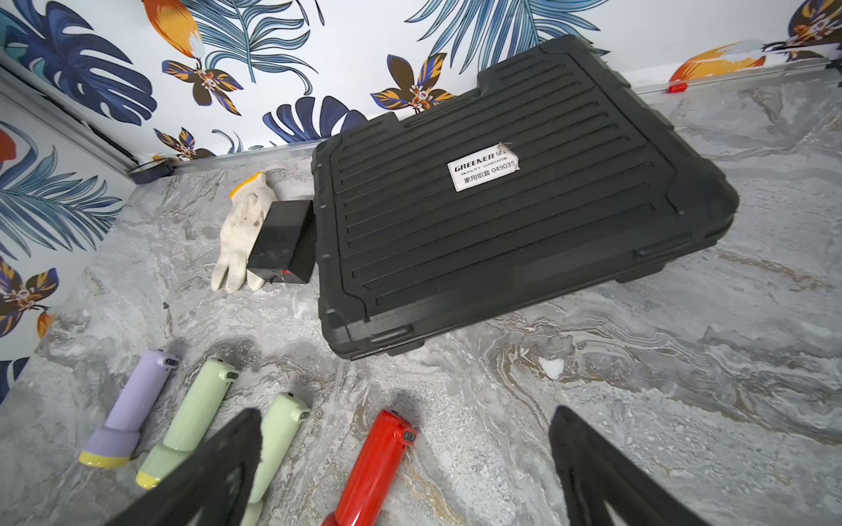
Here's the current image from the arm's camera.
To be level with the case label, the gripper must still advance 248 millimeters.
Compared with the jaws, the ribbed black plastic case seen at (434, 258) is off to the right.
Relative to my fingers, the case label is on my right.
Seen from the camera, the red flashlight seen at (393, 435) lies at a depth of 259 millimeters.
You point straight at the red flashlight after moving 15 millimeters to the left and 159 millimeters down.
